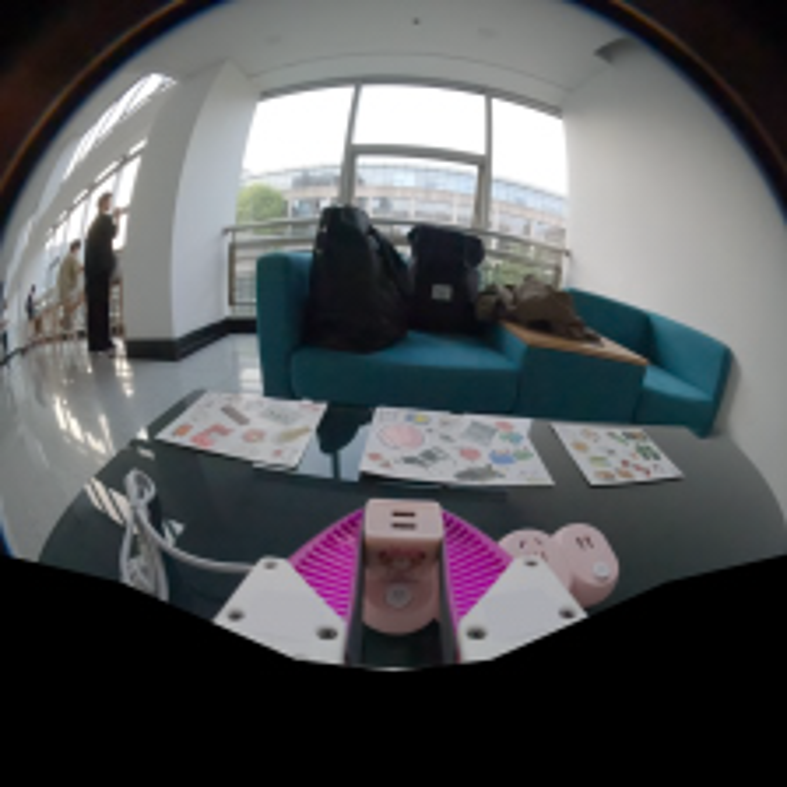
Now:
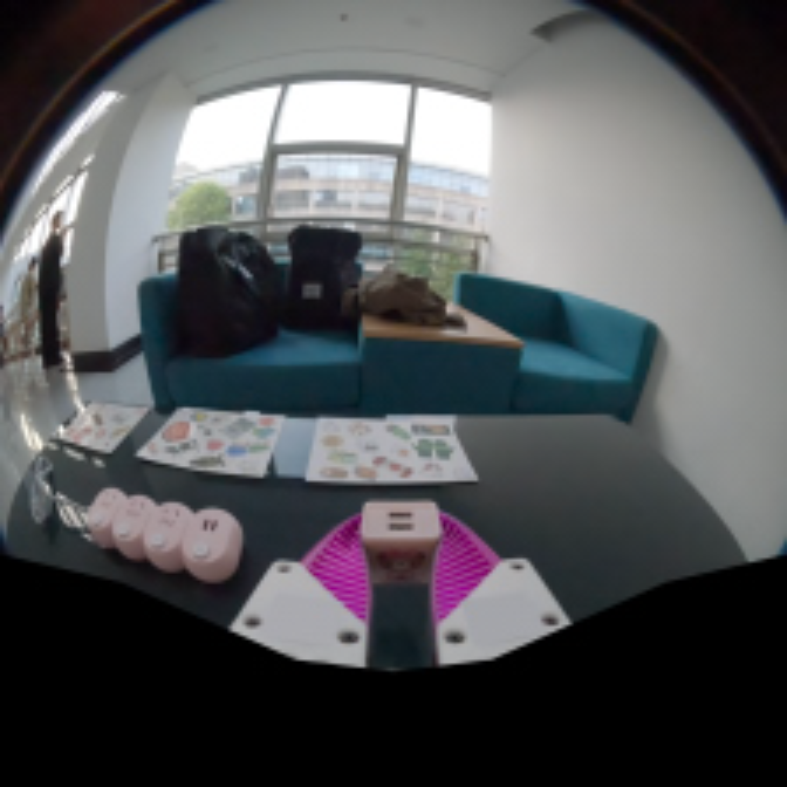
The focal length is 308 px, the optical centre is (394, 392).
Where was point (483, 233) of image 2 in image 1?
[564, 248]
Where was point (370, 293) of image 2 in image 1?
[520, 301]
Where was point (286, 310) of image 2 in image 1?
[411, 311]
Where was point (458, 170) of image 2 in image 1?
[537, 184]
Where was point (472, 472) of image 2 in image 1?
[675, 469]
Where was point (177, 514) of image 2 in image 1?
[533, 540]
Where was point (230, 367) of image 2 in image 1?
[380, 363]
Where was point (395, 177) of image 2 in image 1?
[476, 187]
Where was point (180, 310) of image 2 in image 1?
[313, 296]
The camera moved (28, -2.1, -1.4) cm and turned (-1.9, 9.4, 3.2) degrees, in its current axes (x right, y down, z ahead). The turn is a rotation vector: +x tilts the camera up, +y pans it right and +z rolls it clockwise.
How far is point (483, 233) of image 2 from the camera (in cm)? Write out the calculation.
Same point in image 1: (564, 248)
Lens distortion: too large to triangulate
Depth by eye ≈ 246.1 cm
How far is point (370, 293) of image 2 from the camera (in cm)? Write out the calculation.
Same point in image 1: (520, 301)
Lens distortion: too large to triangulate
Depth by eye ≈ 86.4 cm
